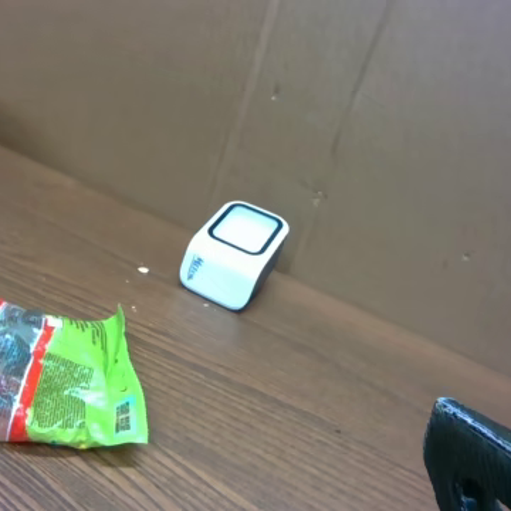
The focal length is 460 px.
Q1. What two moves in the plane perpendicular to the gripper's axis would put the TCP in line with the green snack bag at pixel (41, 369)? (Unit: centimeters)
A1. 11.0 cm to the left and 13.2 cm down

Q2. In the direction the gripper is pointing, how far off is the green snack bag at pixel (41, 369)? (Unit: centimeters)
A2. 18.0 cm

